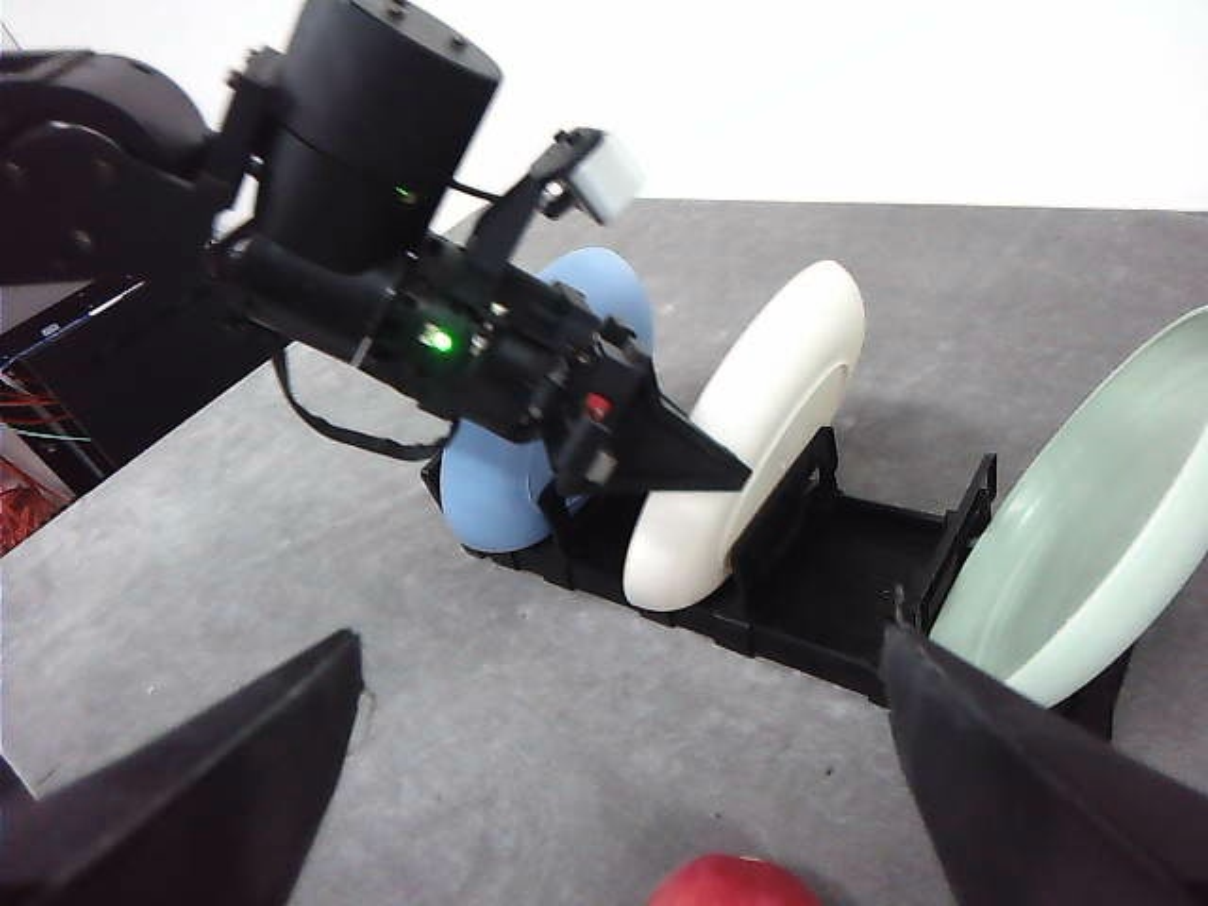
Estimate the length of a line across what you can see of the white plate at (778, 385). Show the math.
Real size ≈ 18.8 cm
Edges: (634, 605), (851, 279)
Size in the image = √((851 − 634)² + (605 − 279)²) = 392 px
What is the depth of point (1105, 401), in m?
0.39
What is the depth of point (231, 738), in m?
0.09
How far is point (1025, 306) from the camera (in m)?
0.61
